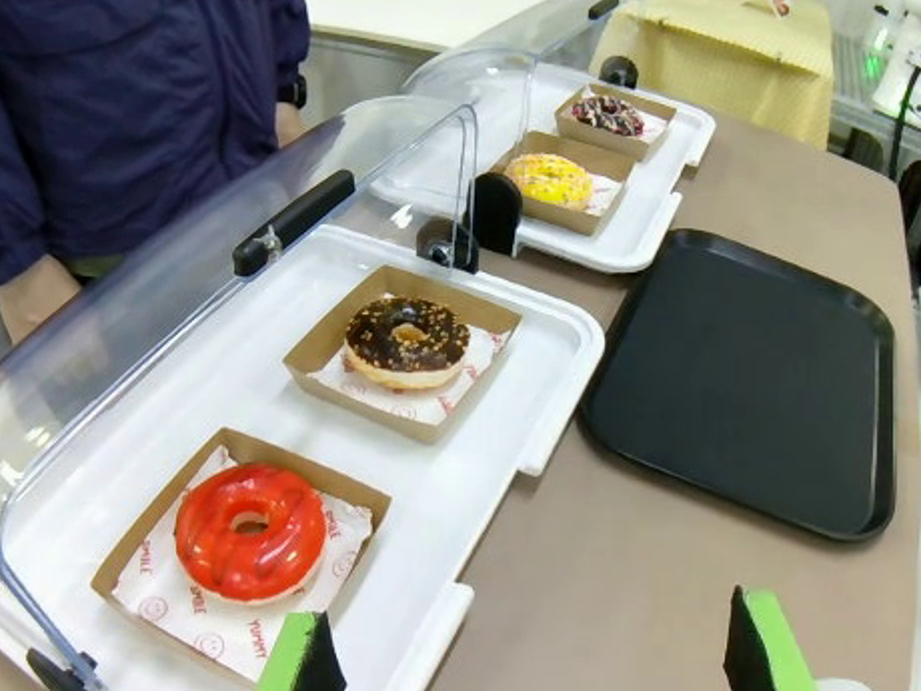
Edge to edge, how wide is the chocolate donut near (407, 343)? Reply in plain English. Answer: The span of the chocolate donut near (407, 343) from edge to edge is 0.093 m.
Depth of the chocolate donut near (407, 343) from the viewer? Reply in plain English. Answer: By my estimate, the chocolate donut near (407, 343) is 0.533 m from the camera.
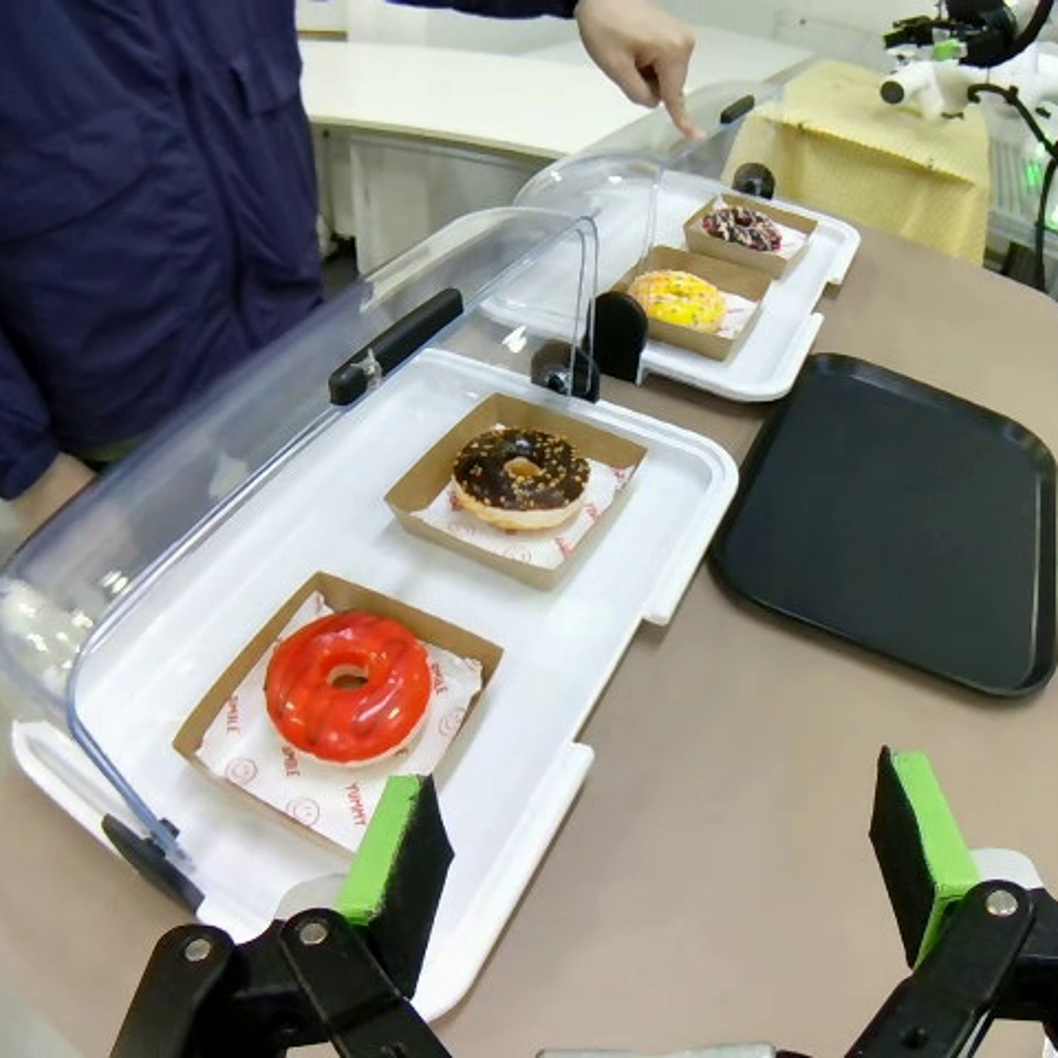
Depth of the yellow donut near (677, 298) from the viewer? Reply in plain English. Answer: By my estimate, the yellow donut near (677, 298) is 0.739 m from the camera.
